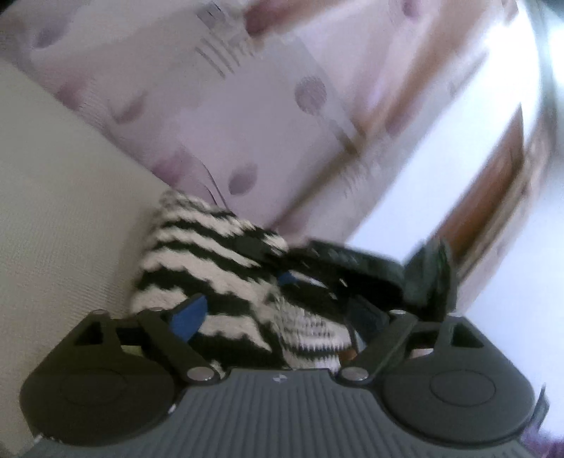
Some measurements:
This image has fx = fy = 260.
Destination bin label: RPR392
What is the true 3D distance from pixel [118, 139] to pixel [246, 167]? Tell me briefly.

Just about 26.4 cm.

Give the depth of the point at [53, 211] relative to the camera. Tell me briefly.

About 15.1 cm.

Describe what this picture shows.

A dark gripper at the bottom of the view is close to a black-and-white striped item, with a pale surface and a blurry spotted background behind it.

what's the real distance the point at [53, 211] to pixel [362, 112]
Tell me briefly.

61.6 cm or so.

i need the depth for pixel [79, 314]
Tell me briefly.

About 11.9 cm from the camera.

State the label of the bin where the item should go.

RPR392

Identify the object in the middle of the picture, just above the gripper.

A black-and-white striped item

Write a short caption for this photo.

A robot gripper's close-up view of a zebra-patterned item.

